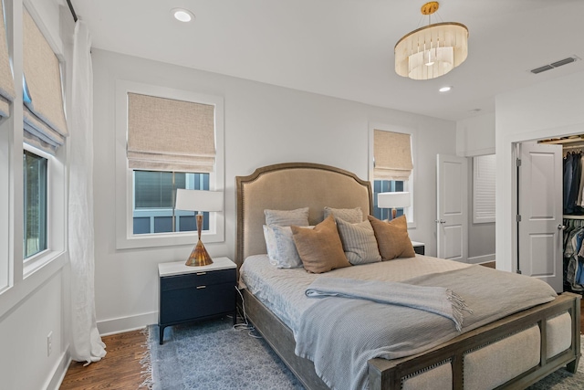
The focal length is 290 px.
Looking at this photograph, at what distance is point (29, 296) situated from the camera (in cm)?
161

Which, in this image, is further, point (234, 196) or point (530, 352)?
point (234, 196)

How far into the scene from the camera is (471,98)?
404cm

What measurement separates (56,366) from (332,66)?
3.47 m

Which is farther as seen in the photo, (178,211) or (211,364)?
(178,211)

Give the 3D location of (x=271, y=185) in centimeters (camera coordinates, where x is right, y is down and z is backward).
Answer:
(-25, -11, -342)

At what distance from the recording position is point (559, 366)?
198 cm

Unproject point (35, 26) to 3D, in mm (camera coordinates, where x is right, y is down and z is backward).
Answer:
(-1617, -1063, -1803)

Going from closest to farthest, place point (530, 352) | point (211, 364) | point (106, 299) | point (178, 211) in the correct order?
point (530, 352) < point (211, 364) < point (106, 299) < point (178, 211)

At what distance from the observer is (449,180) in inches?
195

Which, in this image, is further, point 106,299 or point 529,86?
point 529,86

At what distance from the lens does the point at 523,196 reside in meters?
3.85

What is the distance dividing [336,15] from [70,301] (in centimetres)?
304

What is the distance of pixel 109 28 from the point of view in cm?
242

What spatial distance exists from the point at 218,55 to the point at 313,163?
1.69 metres

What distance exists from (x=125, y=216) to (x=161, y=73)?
4.94ft

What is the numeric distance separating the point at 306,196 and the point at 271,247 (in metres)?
0.94

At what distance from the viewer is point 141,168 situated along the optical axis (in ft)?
9.51

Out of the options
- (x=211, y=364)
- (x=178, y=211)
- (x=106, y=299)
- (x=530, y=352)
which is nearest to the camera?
(x=530, y=352)

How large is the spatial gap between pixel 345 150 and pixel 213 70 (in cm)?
202

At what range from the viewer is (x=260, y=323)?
245 centimetres

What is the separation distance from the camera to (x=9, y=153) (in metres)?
1.34

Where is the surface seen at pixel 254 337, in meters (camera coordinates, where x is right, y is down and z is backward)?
(-0.35, 1.31, -2.63)
